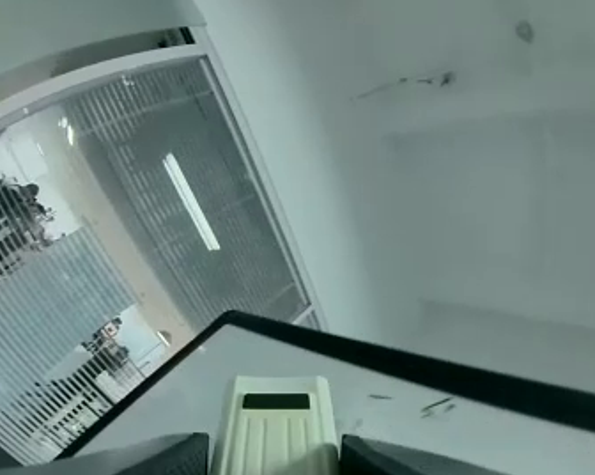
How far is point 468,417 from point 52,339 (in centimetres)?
101.5

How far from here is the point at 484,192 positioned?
1.70m

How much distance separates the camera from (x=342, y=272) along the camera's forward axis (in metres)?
1.56

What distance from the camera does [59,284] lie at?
0.65 meters

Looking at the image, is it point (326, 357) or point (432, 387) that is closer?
point (432, 387)

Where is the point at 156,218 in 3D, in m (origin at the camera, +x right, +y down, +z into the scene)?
(-0.485, -0.082, 0.879)

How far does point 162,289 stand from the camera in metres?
0.88

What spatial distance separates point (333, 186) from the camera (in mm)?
1526

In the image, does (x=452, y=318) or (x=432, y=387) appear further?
(x=452, y=318)

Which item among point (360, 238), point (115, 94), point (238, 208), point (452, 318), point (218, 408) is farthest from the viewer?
point (452, 318)

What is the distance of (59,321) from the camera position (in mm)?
630

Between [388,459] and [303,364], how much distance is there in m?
0.12

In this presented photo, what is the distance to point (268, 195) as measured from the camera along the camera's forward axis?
119.5 centimetres

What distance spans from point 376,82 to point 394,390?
214.7 cm

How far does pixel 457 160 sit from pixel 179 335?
1960 mm

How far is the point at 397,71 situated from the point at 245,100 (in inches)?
46.46

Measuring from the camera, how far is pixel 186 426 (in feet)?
0.48

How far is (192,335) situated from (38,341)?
0.55m

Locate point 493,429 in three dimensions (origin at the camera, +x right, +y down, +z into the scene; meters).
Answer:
(0.089, 0.078, 0.083)

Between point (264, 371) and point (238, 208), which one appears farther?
point (238, 208)

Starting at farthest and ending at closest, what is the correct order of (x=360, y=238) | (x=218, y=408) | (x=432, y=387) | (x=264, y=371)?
(x=360, y=238)
(x=264, y=371)
(x=218, y=408)
(x=432, y=387)

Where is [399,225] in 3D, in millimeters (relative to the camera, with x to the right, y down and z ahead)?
(768, -105, 2014)

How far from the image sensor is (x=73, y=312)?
0.66 metres
